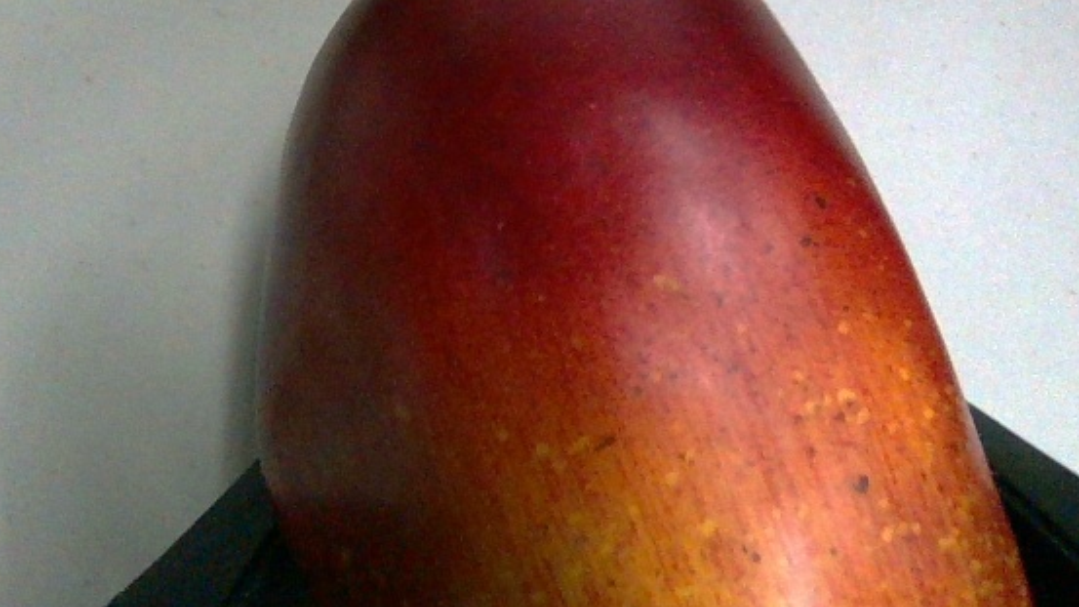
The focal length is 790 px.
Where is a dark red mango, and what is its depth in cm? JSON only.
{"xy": [611, 391], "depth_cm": 5.7}
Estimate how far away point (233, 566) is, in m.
0.065
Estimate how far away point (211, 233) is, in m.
0.108
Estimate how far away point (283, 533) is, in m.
0.070
